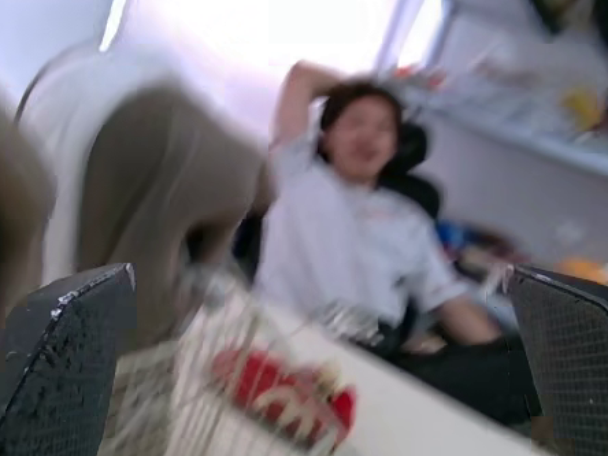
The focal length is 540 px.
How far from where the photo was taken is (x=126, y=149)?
217mm

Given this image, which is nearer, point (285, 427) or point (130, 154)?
point (130, 154)

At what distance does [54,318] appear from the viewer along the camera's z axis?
0.225ft

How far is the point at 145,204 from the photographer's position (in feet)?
0.71

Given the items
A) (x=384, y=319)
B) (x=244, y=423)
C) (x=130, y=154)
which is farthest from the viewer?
(x=384, y=319)

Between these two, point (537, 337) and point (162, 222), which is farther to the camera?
point (162, 222)

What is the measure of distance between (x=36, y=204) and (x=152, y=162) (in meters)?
0.07

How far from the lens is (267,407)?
517 millimetres

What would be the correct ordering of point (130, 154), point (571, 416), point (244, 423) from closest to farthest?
point (571, 416) → point (130, 154) → point (244, 423)

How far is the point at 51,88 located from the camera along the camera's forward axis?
0.21 metres

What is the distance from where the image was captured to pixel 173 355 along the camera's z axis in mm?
256

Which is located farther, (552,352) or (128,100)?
(128,100)

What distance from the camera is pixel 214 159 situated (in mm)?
230

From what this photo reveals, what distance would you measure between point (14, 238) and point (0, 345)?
95 millimetres

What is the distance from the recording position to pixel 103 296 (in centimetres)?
8.6

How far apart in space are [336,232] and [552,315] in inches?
41.69

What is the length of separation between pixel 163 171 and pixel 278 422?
365 mm

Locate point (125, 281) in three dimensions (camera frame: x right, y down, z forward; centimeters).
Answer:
(-3.3, 1.0, 9.7)

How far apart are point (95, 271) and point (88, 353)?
0.02m

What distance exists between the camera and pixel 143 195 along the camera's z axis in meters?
0.22

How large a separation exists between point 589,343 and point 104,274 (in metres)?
0.07

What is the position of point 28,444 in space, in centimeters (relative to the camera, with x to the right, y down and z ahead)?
(-3.2, 2.5, 5.9)

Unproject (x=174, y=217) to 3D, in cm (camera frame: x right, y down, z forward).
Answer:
(-5.4, -0.5, 22.1)
